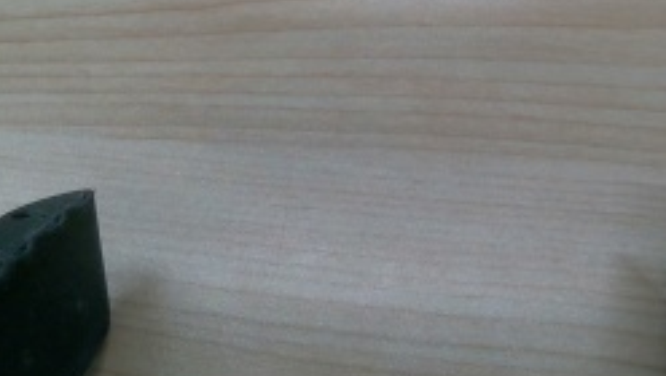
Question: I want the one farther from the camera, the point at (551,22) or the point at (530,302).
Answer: The point at (551,22)

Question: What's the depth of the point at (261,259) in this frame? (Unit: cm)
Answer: 9.5 cm

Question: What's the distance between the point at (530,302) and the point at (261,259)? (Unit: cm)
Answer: 4.3 cm

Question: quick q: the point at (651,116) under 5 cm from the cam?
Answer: Nope

